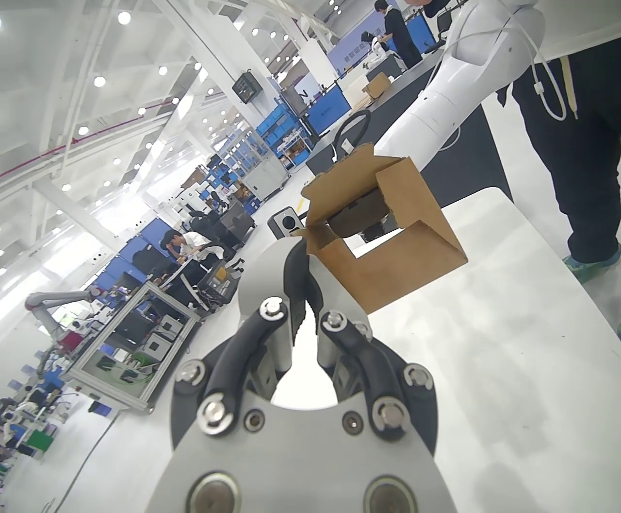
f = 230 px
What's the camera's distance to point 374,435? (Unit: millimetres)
around 56 mm
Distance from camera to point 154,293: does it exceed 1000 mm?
yep
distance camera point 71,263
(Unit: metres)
around 5.307 m
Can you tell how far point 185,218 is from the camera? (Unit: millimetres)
around 4278 mm
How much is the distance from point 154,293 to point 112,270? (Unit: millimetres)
around 1651 mm
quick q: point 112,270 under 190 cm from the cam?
nope
